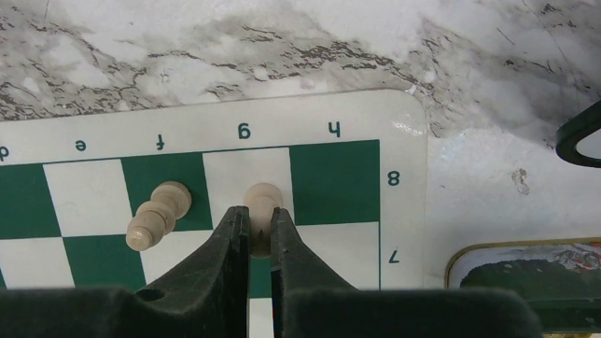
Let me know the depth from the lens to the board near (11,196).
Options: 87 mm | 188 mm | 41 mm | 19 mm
188 mm
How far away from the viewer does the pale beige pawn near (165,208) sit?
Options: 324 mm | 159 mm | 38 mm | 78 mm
159 mm
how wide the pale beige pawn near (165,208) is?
16 mm
